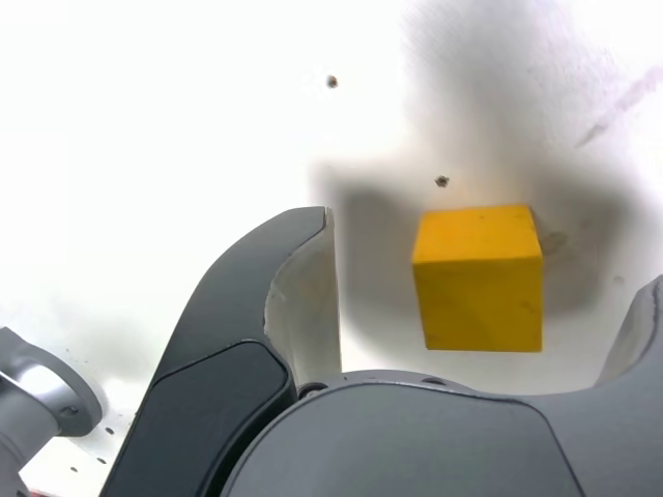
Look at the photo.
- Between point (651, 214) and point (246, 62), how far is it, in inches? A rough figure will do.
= 6
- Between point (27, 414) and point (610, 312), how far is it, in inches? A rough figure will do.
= 16
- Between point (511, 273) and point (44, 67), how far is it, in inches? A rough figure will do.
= 9
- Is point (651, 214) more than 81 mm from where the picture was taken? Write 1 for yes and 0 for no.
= 1
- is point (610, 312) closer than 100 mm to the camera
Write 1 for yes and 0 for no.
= 0
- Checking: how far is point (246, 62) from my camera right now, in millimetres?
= 161
